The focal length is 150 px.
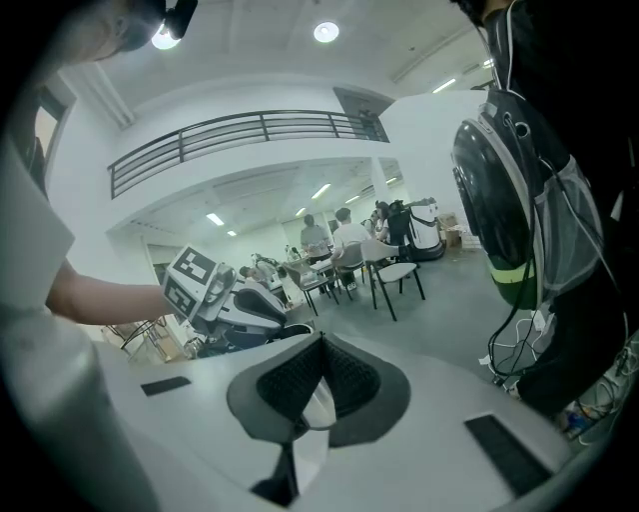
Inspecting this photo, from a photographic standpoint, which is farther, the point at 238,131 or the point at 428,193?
the point at 428,193

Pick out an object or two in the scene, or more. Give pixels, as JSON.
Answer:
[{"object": "pale tea bag", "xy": [314, 400]}]

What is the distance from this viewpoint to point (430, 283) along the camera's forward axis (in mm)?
1802

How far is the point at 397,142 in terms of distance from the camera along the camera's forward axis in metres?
3.16

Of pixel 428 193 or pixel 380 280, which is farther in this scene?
pixel 428 193

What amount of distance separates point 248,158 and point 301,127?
1.41m

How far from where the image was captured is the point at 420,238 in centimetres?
247.4

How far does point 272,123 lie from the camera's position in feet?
7.56

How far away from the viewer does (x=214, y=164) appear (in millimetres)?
1862

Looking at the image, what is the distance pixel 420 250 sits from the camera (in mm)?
2543

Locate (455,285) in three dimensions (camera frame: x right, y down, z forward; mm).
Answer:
(1670, 354, 1503)

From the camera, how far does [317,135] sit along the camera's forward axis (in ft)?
8.88

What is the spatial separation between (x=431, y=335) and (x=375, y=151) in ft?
12.57

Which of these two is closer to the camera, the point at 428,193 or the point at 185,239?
the point at 428,193

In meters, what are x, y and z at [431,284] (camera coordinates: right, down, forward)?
(1.490, 0.371, 1.767)

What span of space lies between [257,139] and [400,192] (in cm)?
584.0

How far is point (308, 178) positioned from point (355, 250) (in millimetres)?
2696

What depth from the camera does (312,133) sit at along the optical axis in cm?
265.4
